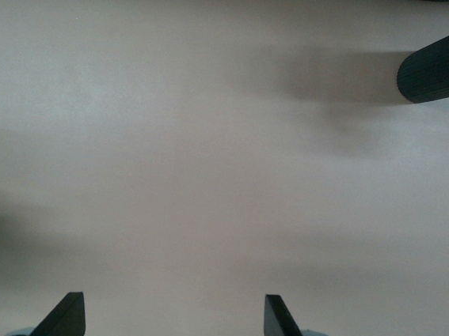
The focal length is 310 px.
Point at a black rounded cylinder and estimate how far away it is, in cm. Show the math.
Pixel: (423, 73)
Edge pixels: (422, 49), (422, 102)
Size in the image = 102 - 49 = 53 px
Real size: about 9.2 cm
Distance from the camera = focal length * real size / size in the image = 310 * 9.2 / 53 = 53.8 cm
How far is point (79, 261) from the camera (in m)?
0.65
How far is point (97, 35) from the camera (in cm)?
57.9
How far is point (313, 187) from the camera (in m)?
0.61
